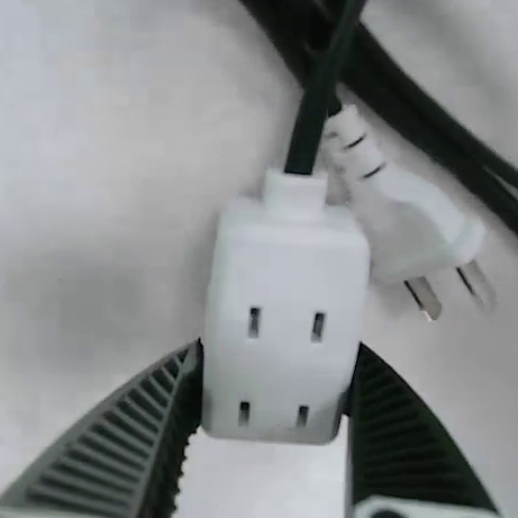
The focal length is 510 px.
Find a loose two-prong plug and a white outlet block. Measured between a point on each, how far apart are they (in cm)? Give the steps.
Loose two-prong plug: at (417, 232), depth ≈ 11.4 cm
White outlet block: at (285, 279), depth ≈ 9.7 cm
Gap across the image ≈ 3.2 cm
Depth gap = 11.4 - 9.7 = 1.7 cm
Total distance = sqrt(gap across the image^2 + depth gap^2) = sqrt(3.2^2 + 1.7^2) = 3.6 cm
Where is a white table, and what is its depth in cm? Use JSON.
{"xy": [15, 165], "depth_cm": 10.9}
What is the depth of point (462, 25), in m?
0.099
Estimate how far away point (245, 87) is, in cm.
10.3
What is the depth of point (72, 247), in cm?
12.0
